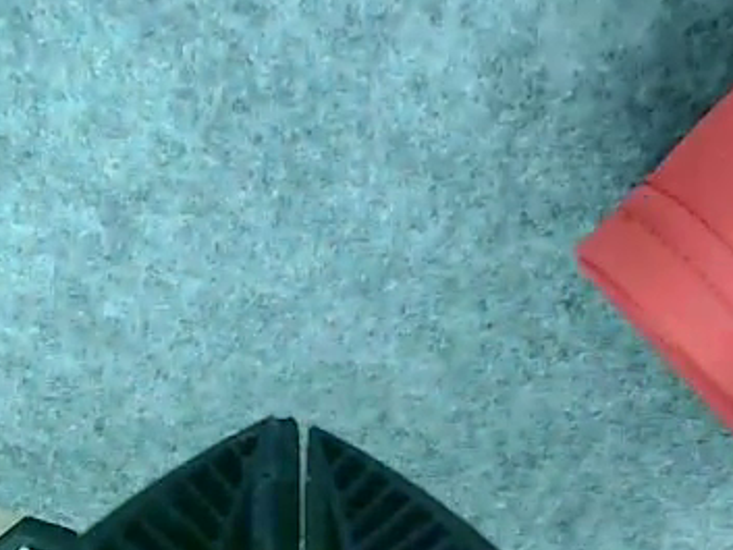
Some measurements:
camera-to-spot at pixel column 617, row 403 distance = 8.9 inches.
the spot at pixel column 518, row 360 distance from lens = 8.7 inches.
depth at the spot at pixel column 432, row 468 = 9.2 inches.
the spot at pixel column 187, row 196 depth estimate = 8.1 inches.
sensor-to-spot at pixel column 661, row 426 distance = 9.0 inches.
the spot at pixel column 721, row 474 depth value = 9.2 inches.
the spot at pixel column 156, row 275 z distance from camera = 8.4 inches.
